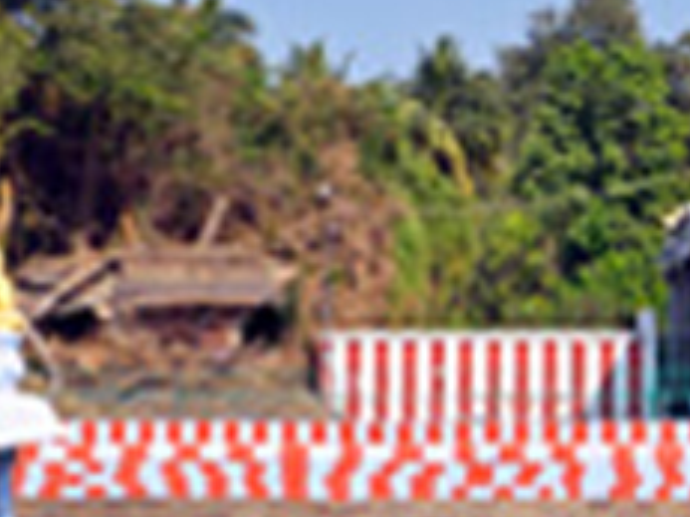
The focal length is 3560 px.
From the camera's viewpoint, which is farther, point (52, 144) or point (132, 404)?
point (52, 144)

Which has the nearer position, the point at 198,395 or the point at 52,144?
the point at 198,395

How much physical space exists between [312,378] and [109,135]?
19.3 ft

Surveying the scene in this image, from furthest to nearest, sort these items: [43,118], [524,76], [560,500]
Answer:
[524,76]
[43,118]
[560,500]

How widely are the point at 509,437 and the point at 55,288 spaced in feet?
39.3

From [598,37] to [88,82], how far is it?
27.3 metres

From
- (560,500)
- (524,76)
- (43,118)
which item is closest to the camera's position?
(560,500)

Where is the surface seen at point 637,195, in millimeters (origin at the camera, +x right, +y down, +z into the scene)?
(4096, -881, 49919)

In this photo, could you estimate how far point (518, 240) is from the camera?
4627 cm

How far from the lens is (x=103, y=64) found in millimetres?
40856

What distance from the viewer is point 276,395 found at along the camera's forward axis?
31.6 meters

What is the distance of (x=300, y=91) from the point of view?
1770 inches

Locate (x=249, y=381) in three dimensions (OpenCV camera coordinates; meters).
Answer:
(-0.97, 1.25, 36.84)

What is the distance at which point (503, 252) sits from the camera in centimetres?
4601

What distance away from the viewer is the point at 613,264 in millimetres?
47188

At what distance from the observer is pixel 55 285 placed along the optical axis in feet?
131

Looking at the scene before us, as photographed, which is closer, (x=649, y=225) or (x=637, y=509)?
(x=637, y=509)

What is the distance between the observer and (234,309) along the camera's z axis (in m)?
39.6

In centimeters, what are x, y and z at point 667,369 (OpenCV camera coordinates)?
(327, 113, 3618)

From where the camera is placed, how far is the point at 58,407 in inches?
1231

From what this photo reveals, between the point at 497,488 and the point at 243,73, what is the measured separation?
16.8m

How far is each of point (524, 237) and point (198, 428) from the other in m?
18.0

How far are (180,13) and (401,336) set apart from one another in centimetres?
1053
